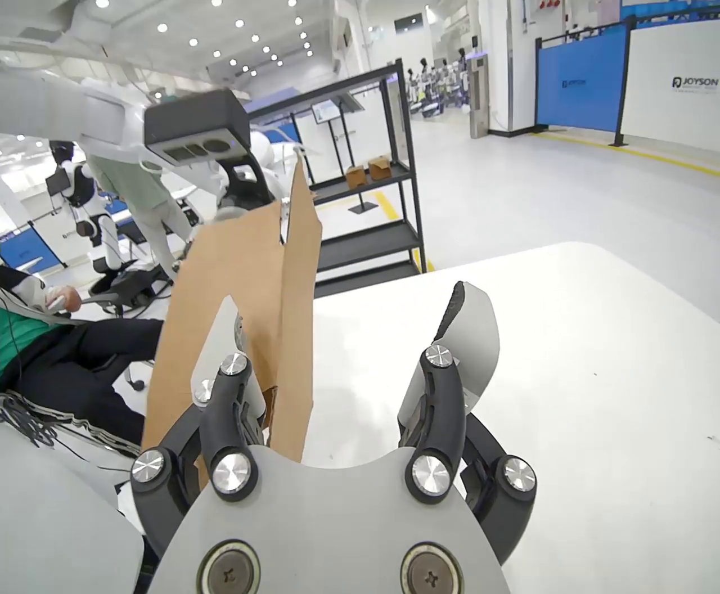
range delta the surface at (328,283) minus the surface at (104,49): -2.23 m
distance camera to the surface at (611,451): 0.23 m
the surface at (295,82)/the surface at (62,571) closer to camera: the surface at (62,571)
